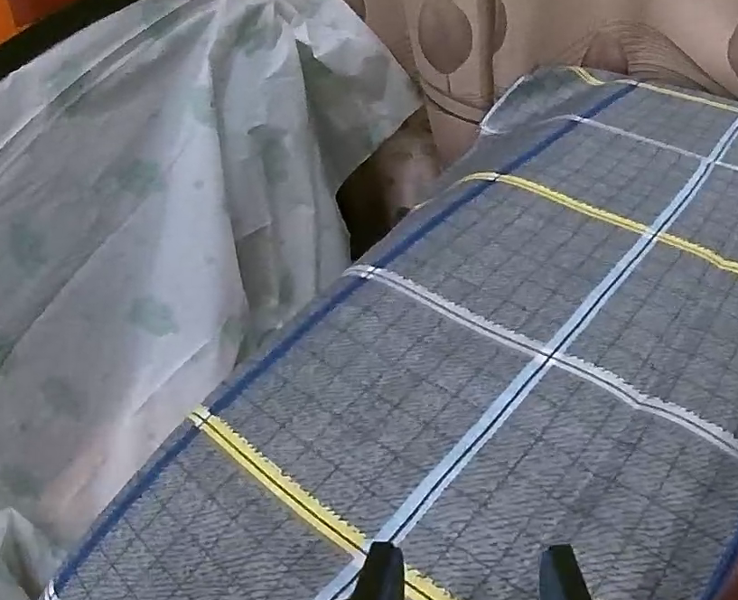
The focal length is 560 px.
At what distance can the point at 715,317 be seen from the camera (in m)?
0.219

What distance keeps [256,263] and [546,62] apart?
1.396ft

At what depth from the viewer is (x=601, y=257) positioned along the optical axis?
26.3 centimetres

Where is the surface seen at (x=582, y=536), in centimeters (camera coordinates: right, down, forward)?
(6.9, 7.7, 16.0)

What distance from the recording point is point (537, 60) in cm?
45.5

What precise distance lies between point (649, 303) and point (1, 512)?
27.43 inches

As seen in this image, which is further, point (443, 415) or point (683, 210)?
point (683, 210)

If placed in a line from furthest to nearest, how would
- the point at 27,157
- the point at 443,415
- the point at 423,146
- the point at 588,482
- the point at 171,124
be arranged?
the point at 423,146 → the point at 171,124 → the point at 27,157 → the point at 443,415 → the point at 588,482

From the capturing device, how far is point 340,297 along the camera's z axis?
0.908ft

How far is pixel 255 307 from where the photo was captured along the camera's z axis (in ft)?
2.362

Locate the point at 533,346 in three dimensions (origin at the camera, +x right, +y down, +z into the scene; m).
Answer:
(0.069, 0.019, 0.228)

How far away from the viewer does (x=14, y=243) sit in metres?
0.501

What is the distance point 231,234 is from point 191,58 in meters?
0.216

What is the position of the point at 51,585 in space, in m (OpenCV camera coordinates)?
(-0.147, 0.114, 0.193)

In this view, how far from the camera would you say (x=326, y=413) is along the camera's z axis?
22.3cm

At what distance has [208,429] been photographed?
232mm

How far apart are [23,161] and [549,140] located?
49.3cm

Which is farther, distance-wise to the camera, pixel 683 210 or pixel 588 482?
pixel 683 210

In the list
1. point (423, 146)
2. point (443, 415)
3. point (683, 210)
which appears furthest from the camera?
point (423, 146)

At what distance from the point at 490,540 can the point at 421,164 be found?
638 mm

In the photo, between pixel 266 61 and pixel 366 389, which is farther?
pixel 266 61

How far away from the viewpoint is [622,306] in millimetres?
235

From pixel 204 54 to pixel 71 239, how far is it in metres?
0.246
